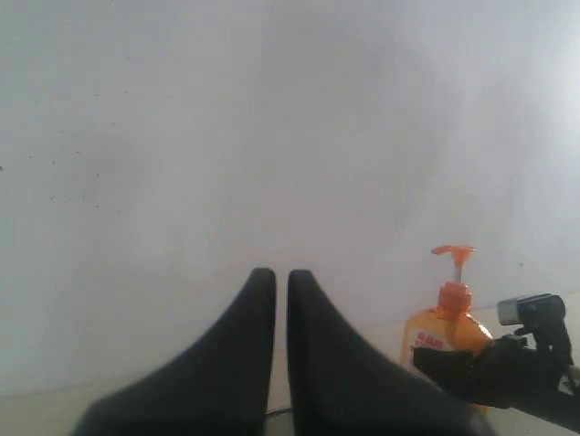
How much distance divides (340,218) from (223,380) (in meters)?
0.860

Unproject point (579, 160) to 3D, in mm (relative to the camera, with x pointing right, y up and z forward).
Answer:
(882, 176, 1381)

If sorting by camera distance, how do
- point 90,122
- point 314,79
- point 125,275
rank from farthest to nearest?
point 314,79 > point 125,275 > point 90,122

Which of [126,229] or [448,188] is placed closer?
[126,229]

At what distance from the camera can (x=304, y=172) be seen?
838mm

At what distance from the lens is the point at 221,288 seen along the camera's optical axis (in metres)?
0.804

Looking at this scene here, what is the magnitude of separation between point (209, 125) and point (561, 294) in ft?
4.518

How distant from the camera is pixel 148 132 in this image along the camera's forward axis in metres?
0.667

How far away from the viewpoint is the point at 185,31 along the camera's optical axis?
0.658 m

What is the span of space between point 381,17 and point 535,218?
0.824 m

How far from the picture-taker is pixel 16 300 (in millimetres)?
632

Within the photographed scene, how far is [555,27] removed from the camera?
1.131 metres

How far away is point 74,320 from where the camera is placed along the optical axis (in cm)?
68.1

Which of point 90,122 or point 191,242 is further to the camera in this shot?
point 191,242

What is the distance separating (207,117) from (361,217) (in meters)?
0.401

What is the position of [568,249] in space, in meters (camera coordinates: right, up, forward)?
(0.905, -0.103, 1.486)

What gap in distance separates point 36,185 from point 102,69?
0.592ft

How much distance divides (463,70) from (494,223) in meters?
0.441

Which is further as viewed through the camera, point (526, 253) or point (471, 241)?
point (526, 253)

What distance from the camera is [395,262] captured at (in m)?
1.046

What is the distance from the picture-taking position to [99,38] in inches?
23.67

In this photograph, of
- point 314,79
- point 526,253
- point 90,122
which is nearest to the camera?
point 90,122

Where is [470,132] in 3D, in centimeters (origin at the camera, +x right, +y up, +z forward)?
(42.9, 20.4, 106.7)
